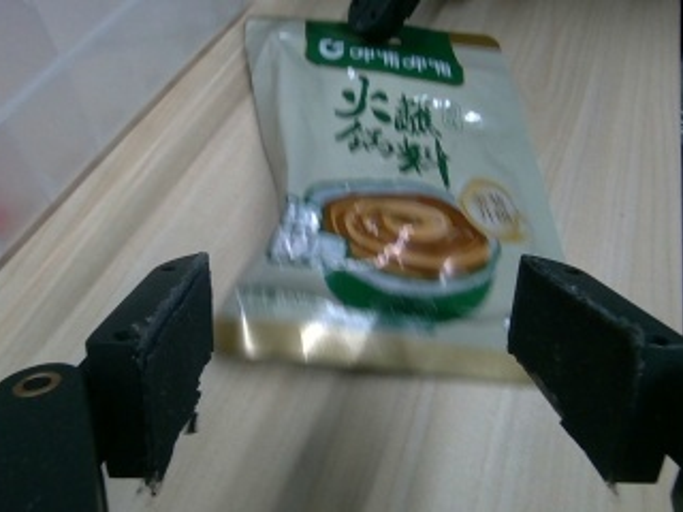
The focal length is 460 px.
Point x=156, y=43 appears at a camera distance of 0.167 m.
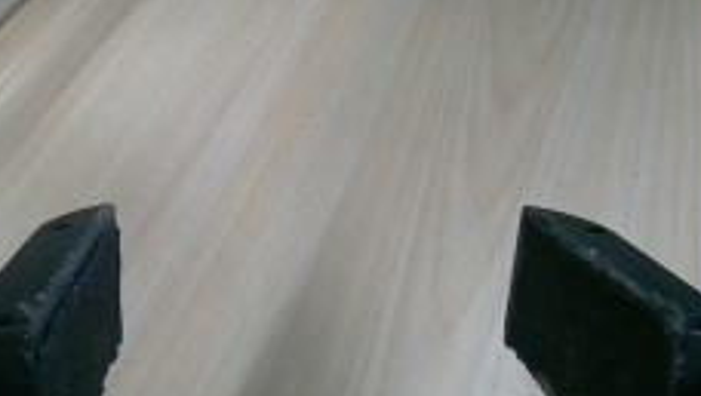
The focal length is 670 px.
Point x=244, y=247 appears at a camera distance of 0.173 m.
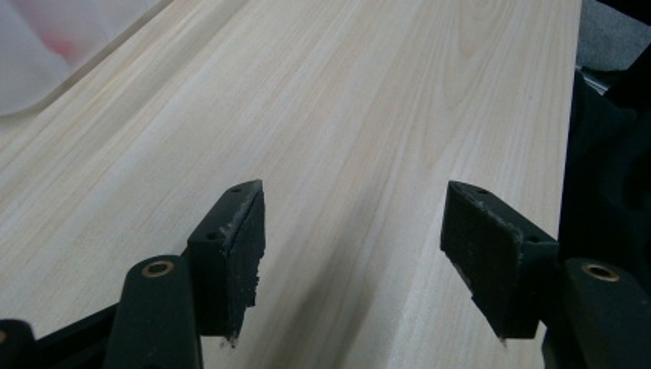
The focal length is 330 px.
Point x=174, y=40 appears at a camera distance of 0.163 m.
